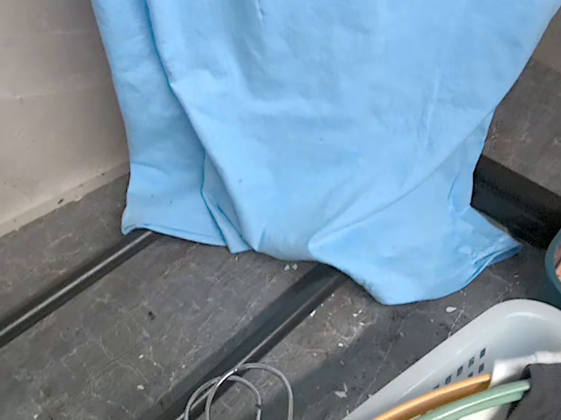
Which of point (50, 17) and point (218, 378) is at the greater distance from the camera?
point (50, 17)
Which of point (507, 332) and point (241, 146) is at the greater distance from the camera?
point (241, 146)
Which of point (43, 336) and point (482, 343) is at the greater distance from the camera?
point (43, 336)
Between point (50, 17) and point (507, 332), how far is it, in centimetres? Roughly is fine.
46
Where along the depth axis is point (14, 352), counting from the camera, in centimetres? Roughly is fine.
45
